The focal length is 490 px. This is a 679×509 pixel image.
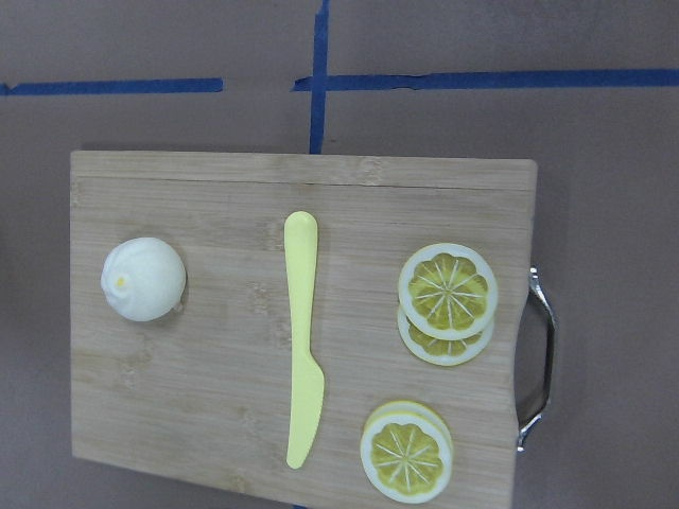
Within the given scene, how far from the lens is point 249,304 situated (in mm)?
339

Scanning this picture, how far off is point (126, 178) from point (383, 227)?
193 millimetres

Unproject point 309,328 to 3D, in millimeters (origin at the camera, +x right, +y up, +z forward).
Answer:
(-21, -50, 326)

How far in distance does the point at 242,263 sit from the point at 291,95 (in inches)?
4.72

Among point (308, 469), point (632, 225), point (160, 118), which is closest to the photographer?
point (632, 225)

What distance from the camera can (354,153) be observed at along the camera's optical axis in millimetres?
328

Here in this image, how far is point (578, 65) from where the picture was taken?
0.29 meters

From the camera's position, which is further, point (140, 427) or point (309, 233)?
point (140, 427)

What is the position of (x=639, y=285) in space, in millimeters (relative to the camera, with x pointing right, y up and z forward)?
(177, -19, 290)

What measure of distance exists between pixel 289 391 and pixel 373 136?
0.18m

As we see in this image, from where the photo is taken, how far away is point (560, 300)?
0.30 meters

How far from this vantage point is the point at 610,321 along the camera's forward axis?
29.6 centimetres

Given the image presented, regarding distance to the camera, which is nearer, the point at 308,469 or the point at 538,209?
the point at 538,209

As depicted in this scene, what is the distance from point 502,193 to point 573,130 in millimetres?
57

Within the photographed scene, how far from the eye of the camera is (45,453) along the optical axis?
413mm

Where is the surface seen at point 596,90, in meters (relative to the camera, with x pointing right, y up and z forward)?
(0.150, 0.095, 0.288)

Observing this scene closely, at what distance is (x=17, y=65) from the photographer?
0.39 meters

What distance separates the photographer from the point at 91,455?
1.255ft

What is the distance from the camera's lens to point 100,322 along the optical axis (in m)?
0.37

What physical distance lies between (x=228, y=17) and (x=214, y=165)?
0.10m

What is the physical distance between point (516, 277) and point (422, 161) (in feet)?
0.29

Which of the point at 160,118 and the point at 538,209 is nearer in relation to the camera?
the point at 538,209

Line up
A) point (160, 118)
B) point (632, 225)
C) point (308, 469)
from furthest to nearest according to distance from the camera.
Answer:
1. point (160, 118)
2. point (308, 469)
3. point (632, 225)
